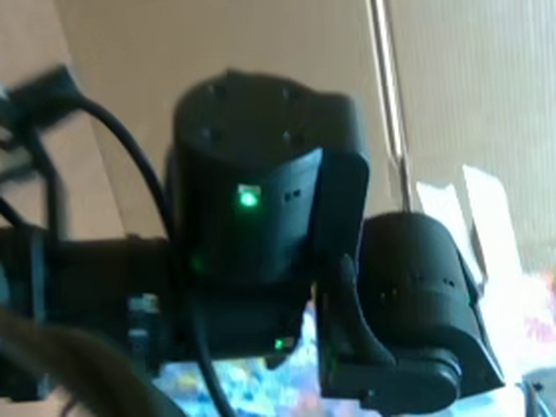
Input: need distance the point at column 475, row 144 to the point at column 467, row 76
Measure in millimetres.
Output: 100 millimetres.
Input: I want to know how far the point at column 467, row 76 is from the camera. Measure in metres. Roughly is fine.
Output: 0.94 metres.
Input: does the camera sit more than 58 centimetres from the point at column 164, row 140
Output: Yes.
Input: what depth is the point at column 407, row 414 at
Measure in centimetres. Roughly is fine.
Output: 30 centimetres.
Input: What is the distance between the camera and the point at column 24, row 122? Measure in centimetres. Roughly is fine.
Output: 26 centimetres.
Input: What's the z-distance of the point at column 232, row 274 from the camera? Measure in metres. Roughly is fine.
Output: 0.25 metres.
